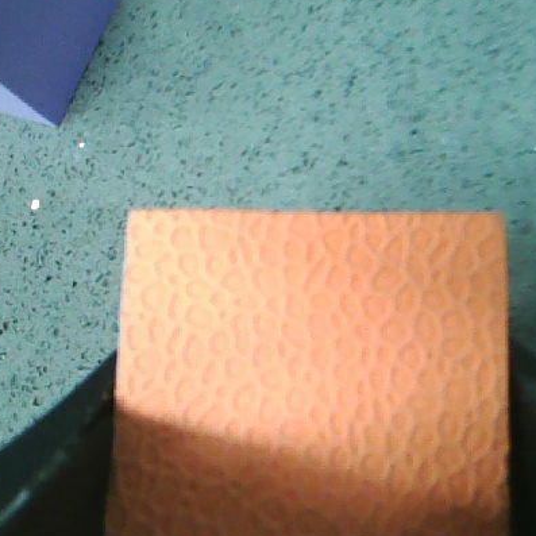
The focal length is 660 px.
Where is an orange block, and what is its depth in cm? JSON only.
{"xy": [311, 390], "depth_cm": 8.2}
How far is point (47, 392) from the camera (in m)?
0.22
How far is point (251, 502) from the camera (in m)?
0.08
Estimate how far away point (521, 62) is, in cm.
22.0
